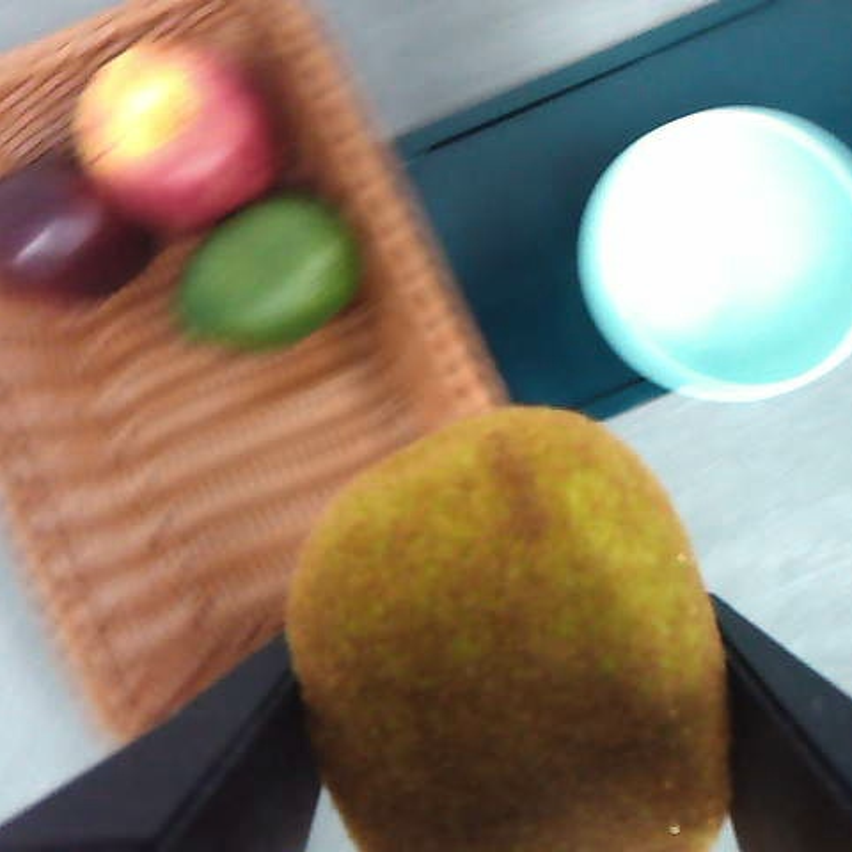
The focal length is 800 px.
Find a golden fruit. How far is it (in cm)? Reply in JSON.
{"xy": [504, 632], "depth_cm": 8.6}
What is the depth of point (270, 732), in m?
0.091
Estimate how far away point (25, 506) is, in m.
0.324
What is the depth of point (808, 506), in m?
0.384
